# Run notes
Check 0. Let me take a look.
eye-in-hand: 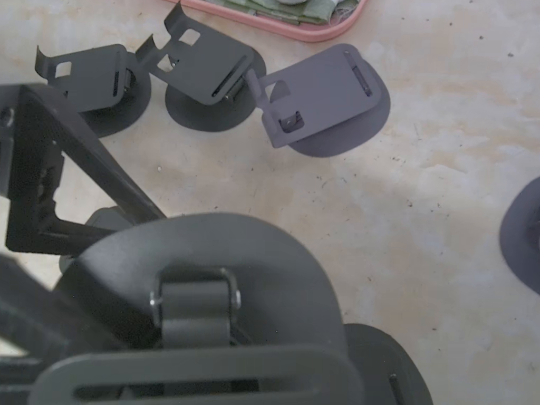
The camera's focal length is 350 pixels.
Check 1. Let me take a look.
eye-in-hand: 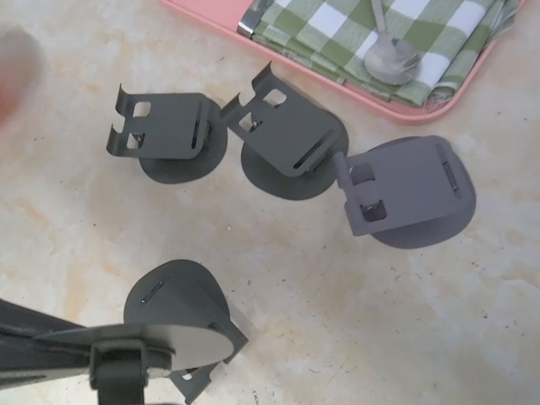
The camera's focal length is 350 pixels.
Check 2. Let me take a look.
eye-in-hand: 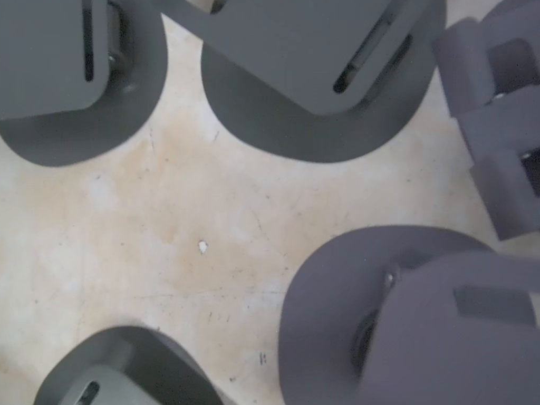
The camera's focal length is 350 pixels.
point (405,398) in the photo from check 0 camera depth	7 in.
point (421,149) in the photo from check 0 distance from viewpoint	11 in.
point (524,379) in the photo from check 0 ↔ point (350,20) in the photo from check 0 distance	10 in.
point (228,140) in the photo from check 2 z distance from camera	6 in.
